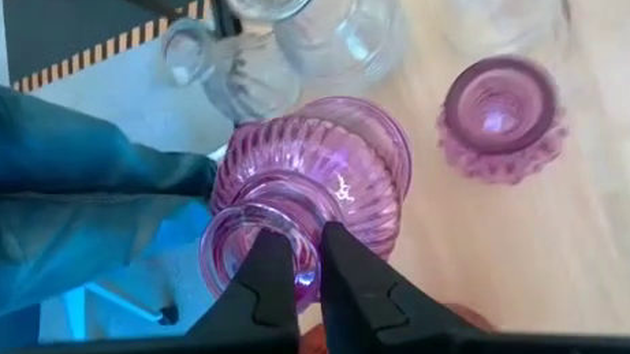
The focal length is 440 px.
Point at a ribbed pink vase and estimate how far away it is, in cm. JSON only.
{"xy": [313, 170], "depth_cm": 12.0}
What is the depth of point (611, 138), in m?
0.273
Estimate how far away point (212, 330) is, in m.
0.061
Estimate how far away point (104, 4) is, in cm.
178.2
